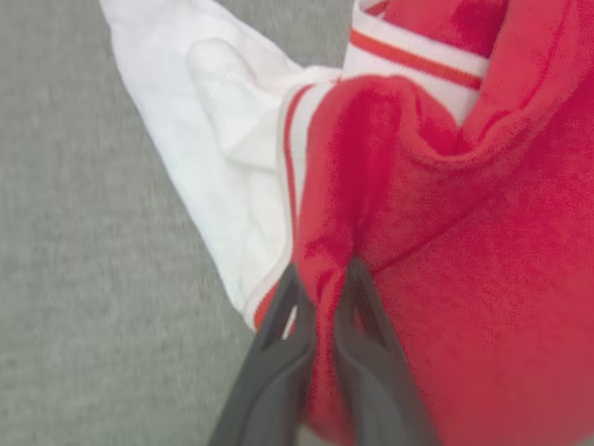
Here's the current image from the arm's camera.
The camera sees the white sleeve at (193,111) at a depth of 15.0 cm.
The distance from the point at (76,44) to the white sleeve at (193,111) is 5.9 cm.
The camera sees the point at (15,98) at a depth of 16.8 cm.
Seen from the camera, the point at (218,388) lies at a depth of 13.2 cm.
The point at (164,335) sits 13.7 cm from the camera.
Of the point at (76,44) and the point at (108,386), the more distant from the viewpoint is the point at (76,44).
